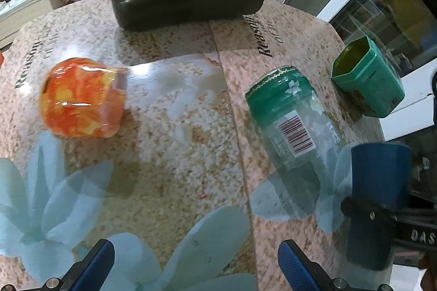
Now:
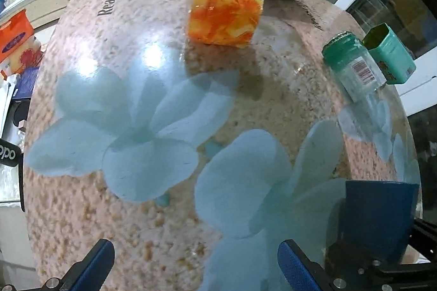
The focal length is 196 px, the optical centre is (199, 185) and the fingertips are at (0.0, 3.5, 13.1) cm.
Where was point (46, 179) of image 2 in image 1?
out of view
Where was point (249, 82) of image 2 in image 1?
[121, 176]
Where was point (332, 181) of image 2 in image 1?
[221, 279]
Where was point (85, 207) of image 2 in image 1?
[16, 279]
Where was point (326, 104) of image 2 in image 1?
[233, 183]
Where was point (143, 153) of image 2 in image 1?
[39, 250]
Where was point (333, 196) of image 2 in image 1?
out of view
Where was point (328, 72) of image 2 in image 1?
[254, 128]
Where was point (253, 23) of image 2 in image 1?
[97, 119]
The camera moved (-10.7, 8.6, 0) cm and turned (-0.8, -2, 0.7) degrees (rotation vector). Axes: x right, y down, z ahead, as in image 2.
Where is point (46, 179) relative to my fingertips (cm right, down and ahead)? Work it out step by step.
In image 1: out of view, so can't triangulate
Depth by eye ≈ 12.8 cm
Right of the camera ≈ -12.8 cm
Down from the camera ≈ -0.5 cm
From the fingertips = (right, down, depth) - fingertips = (-12.8, -0.5, 12.8) - (0.0, 3.5, 13.1) = (-12.8, -4.0, -0.3) cm
Is that point where the fingertips would close? no
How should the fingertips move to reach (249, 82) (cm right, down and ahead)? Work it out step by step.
In image 1: (121, 176)
Lens distortion: too large to triangulate
Depth by eye ≈ 16.0 cm
Right of the camera ≈ 4.7 cm
Down from the camera ≈ -9.5 cm
From the fingertips = (right, down, depth) - fingertips = (4.7, -9.5, 16.0) - (0.0, 3.5, 13.1) = (4.7, -13.0, 2.9) cm
Is that point where the fingertips would close? no
